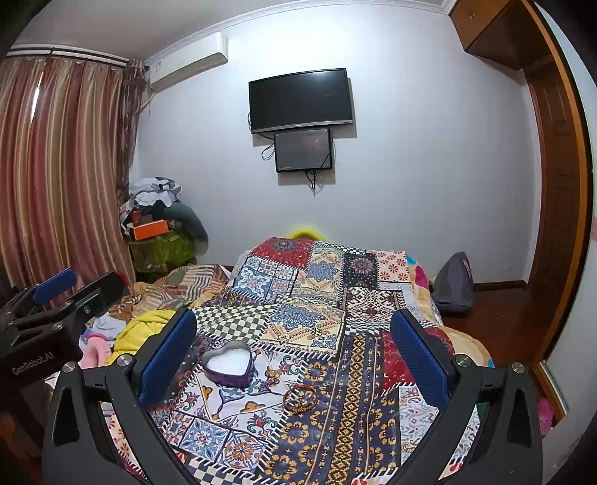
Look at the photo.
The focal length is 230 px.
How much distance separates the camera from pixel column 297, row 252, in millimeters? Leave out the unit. 985
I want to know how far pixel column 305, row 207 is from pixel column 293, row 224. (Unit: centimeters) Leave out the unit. 16.3
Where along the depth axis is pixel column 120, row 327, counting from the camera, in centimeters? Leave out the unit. 68.9
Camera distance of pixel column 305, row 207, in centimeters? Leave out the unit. 166.8
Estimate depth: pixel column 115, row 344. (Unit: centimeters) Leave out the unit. 50.9
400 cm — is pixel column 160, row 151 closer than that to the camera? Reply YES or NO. YES
